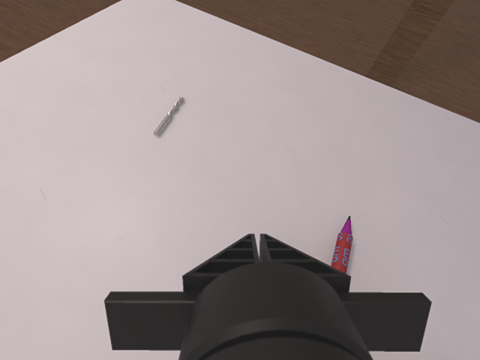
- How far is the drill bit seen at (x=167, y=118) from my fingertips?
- about 9.1 in
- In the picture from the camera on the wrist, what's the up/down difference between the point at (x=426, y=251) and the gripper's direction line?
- down: 2.7 in
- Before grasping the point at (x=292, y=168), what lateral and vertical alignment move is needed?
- right: 2.2 in / up: 0.4 in
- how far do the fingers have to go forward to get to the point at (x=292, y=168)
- about 6.7 in
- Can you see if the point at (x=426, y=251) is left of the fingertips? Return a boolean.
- false
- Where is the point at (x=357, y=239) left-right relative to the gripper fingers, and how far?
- right: 4.6 in
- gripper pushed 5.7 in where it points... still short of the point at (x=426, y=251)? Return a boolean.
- false
